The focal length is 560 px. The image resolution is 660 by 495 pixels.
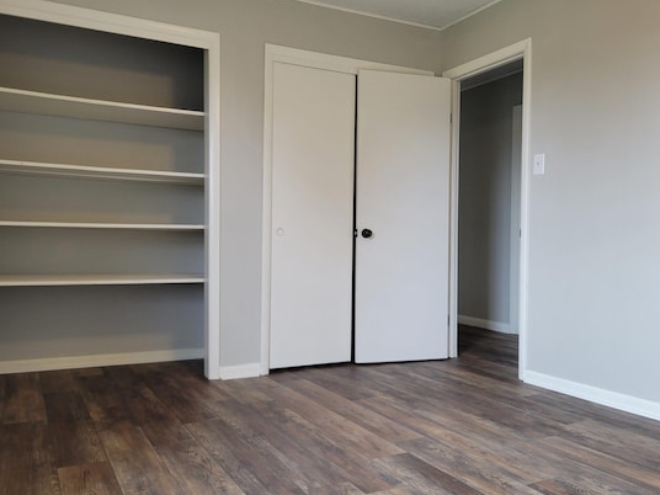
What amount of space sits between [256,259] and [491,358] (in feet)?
6.37

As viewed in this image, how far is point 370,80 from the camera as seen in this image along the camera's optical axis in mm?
3906

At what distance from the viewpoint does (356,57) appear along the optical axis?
12.9 ft

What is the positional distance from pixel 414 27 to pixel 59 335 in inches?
130

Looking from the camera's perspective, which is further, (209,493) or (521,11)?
(521,11)

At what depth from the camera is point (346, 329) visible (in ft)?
12.8

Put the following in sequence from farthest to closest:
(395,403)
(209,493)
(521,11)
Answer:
(521,11)
(395,403)
(209,493)

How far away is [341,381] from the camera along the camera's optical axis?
346 cm

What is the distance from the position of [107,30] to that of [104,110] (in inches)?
19.5

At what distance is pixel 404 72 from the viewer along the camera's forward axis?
4.14 metres

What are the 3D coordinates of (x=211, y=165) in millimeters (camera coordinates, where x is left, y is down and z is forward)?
(739, -508, 3479)

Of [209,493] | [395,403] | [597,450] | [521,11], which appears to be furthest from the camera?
[521,11]

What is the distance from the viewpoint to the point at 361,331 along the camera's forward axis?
3922 mm

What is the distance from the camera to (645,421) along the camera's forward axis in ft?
8.91

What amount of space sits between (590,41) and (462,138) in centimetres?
289

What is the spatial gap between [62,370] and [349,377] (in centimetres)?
188

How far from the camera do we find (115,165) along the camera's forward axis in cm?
384

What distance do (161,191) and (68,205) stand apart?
62 centimetres

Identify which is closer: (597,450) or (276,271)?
(597,450)

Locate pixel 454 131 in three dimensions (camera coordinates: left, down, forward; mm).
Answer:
(-926, -861, 4165)

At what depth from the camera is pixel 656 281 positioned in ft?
9.06

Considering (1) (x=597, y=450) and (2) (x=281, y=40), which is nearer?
(1) (x=597, y=450)

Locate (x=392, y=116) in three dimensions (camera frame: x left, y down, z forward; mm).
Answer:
(-438, -924, 3964)
